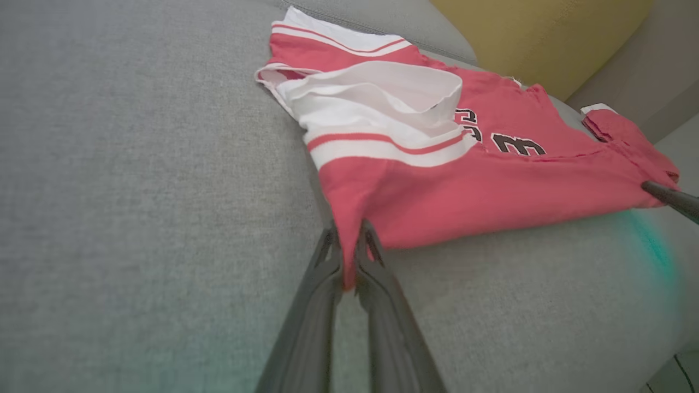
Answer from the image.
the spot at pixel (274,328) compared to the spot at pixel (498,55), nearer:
The spot at pixel (274,328)
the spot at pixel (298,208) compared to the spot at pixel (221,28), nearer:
The spot at pixel (298,208)
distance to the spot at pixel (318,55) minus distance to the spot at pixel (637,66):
-42 cm
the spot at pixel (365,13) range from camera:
50 cm
